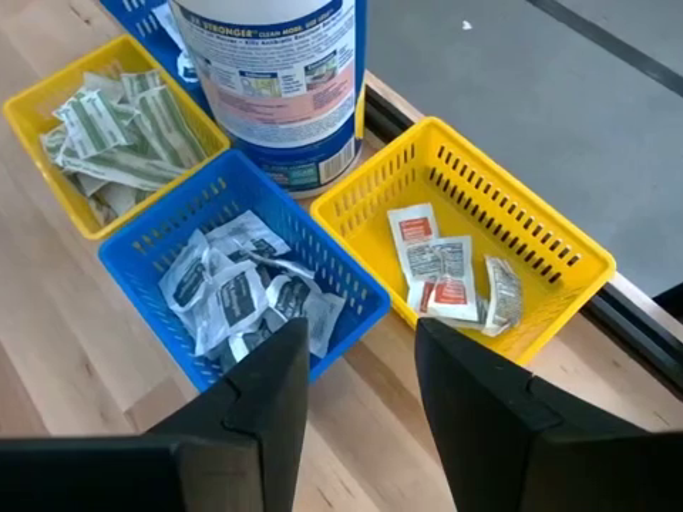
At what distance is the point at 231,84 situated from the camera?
0.248 meters

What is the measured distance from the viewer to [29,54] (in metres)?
0.432

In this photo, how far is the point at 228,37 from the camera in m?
0.218

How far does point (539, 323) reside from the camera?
278 mm

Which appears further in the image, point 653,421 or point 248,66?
point 653,421

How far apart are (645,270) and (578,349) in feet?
3.771

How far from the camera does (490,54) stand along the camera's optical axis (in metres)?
1.577

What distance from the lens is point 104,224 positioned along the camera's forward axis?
31.7 cm

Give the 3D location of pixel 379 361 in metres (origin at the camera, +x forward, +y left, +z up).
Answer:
(0.306, -0.025, -0.070)

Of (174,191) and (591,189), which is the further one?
(591,189)

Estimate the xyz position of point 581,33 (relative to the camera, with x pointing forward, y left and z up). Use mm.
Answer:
(1610, -831, 773)

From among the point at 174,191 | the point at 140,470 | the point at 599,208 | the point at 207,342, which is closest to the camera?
the point at 140,470

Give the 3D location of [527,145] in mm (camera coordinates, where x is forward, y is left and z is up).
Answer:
(1417, -565, 336)

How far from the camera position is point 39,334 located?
0.318 m

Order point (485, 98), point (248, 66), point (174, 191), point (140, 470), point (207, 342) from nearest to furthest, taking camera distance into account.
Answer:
point (140, 470)
point (248, 66)
point (207, 342)
point (174, 191)
point (485, 98)

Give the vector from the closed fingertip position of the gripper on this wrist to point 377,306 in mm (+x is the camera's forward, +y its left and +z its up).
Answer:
(161, -15, -11)

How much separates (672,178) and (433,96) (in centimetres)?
74.1

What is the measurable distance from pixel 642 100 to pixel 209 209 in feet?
5.343

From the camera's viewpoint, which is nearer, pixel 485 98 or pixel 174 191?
pixel 174 191

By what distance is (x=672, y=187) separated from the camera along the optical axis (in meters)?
1.347

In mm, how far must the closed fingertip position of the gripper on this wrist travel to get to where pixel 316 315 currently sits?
190

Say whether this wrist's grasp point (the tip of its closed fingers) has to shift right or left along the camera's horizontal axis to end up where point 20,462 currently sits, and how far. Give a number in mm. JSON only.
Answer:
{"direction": "left", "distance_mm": 31}

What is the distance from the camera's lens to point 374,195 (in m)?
0.330

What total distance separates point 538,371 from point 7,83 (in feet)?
1.694

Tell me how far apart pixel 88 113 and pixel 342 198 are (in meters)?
0.197

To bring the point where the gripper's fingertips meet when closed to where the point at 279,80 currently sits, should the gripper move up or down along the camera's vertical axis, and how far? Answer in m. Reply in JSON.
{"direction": "up", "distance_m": 0.111}

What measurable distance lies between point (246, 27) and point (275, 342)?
176 millimetres
